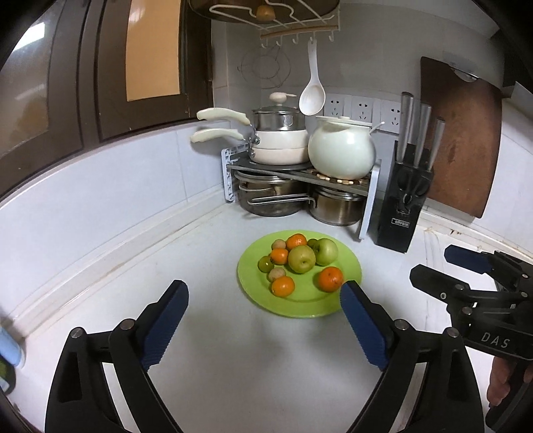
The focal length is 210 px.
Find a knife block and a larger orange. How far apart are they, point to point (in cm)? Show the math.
Knife block: pixel (398, 217), depth ≈ 37.2 cm
Larger orange: pixel (296, 239), depth ≈ 38.5 cm
Gap in the image plane ≈ 23.2 cm
Depth gap = 38.5 - 37.2 = 1.3 cm
Distance = √(gap in the image plane² + depth gap²) = √(23.2² + 1.3²) = 23.2 cm
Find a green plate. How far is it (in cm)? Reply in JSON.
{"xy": [308, 301], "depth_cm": 29.8}
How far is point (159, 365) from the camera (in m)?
0.204
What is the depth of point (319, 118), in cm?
37.3
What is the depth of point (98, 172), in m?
0.294
